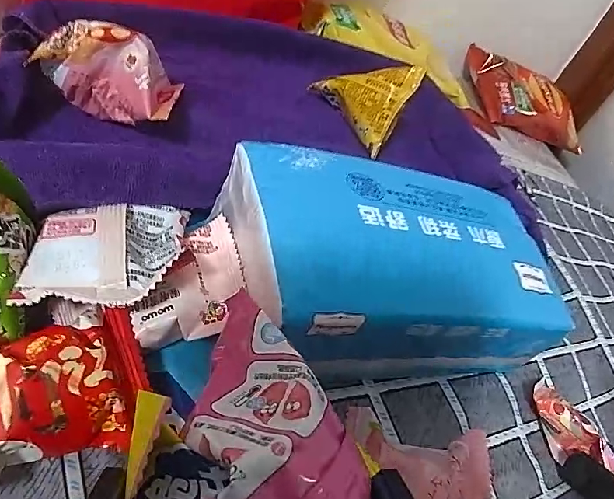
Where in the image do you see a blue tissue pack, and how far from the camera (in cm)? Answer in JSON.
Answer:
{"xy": [391, 266], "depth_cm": 16.7}

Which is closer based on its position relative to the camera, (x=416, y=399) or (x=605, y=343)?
(x=416, y=399)

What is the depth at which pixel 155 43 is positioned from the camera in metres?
0.330

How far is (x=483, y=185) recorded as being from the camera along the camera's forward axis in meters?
0.324

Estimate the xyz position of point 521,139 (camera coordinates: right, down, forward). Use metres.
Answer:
(0.262, -0.145, 0.538)

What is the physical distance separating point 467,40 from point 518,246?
1.471 ft

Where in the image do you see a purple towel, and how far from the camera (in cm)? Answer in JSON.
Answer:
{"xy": [244, 96], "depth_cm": 32.1}

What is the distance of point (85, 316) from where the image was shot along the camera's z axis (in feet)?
0.459

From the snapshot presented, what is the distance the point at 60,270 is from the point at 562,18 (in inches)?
26.90

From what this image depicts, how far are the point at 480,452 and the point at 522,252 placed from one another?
96 millimetres

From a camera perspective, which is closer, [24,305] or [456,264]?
[24,305]

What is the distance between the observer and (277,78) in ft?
1.163

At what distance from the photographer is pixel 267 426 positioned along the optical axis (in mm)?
93

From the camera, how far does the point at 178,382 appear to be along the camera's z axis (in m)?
0.167

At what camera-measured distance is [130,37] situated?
0.225 m

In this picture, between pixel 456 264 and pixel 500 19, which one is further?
pixel 500 19

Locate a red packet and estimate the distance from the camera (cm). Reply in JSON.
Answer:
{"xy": [42, 399], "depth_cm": 11.6}

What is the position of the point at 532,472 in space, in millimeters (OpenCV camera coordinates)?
(119, 105, 205)

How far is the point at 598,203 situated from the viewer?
495 mm

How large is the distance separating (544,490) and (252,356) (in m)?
0.188
